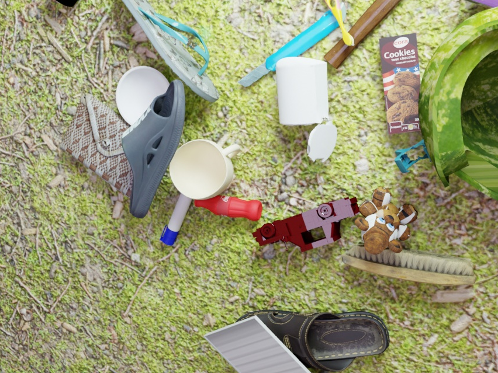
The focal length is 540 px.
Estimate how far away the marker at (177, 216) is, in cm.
97.6
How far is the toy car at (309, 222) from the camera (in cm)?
87.0
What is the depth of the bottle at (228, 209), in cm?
93.3
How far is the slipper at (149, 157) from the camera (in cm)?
88.0
